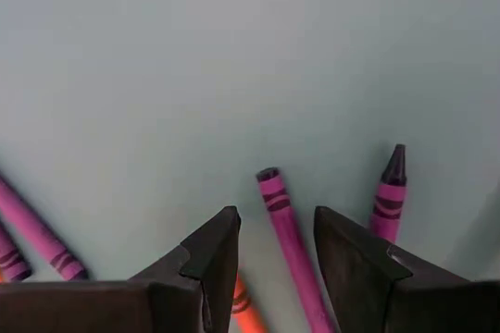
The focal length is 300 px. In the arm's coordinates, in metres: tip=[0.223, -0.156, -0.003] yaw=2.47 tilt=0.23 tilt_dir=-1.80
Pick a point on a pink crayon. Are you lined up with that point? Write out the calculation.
Pink crayon: pixel (284, 230)
Spot straight below the gripper: (275, 221)
Offset right in the picture: about 0.004 m
Offset up in the picture: about -0.003 m
Picture right, in the arm's axes = (cos(yaw), sin(yaw)) = (cos(2.47), sin(2.47)) = (-0.783, 0.622)
Picture up, in the arm's axes = (-sin(yaw), cos(yaw)) = (-0.622, -0.783)
Move = offset right * picture right + offset up * picture up = 0.004 * (-0.783, 0.622) + (-0.003) * (-0.622, -0.783) = (-0.001, 0.005) m
Goal = tip + move = (0.223, -0.156) + (-0.001, 0.005) = (0.222, -0.151) m
Length of the move = sqrt((-0.001)^2 + 0.005^2) = 0.005 m
Lined up (within 0.02 m)? 0.005 < 0.02, so yes
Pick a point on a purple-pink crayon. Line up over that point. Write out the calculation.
Purple-pink crayon: pixel (389, 200)
Spot straight below the gripper: (275, 221)
Offset right in the picture: about 0.037 m
Offset up in the picture: about 0.010 m
Picture right, in the arm's axes = (cos(yaw), sin(yaw)) = (cos(2.47), sin(2.47)) = (-0.783, 0.622)
Picture up, in the arm's axes = (-sin(yaw), cos(yaw)) = (-0.622, -0.783)
Move = offset right * picture right + offset up * picture up = 0.037 * (-0.783, 0.622) + 0.010 * (-0.622, -0.783) = (-0.035, 0.015) m
Goal = tip + move = (0.223, -0.156) + (-0.035, 0.015) = (0.188, -0.141) m
Length of the move = sqrt((-0.035)^2 + 0.015^2) = 0.038 m
Lined up before the move (within 0.02 m)? 0.038 >= 0.02, so no
